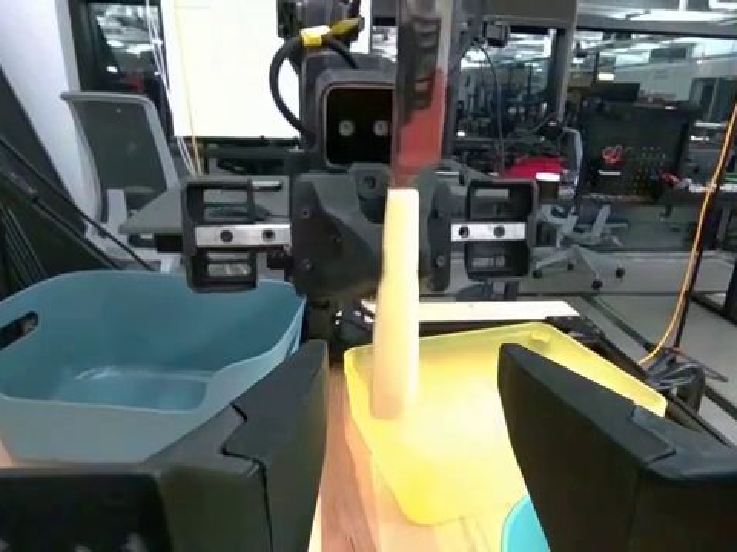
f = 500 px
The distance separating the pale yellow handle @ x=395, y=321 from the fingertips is 68 mm.
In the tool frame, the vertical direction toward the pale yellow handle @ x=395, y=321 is down.
